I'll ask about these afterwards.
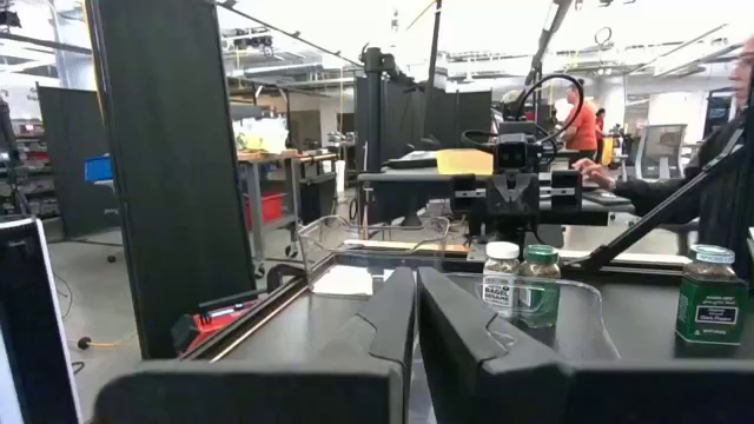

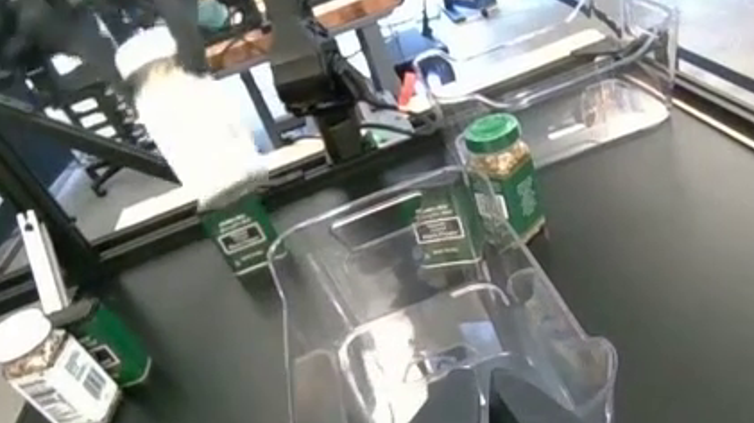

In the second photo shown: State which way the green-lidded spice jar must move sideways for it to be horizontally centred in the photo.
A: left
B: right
B
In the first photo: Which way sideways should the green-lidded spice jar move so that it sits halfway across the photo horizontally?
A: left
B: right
A
